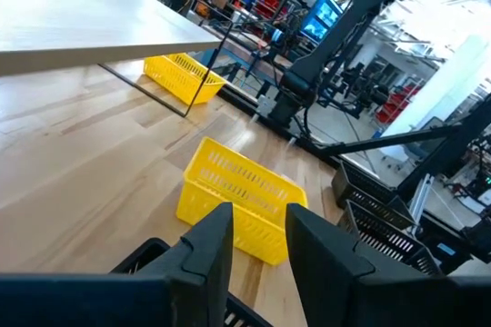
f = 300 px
Question: Does the black basket @ x=127, y=266 have to shift right to be in line with the gripper, which stays put?
Answer: yes

Question: Camera directions only: what left/right, up/down and forward/back move takes the black basket @ x=127, y=266 to the yellow basket @ x=226, y=178? Report lengths in centimeters.
Answer: 5.7 cm right, 4.9 cm up and 20.9 cm forward

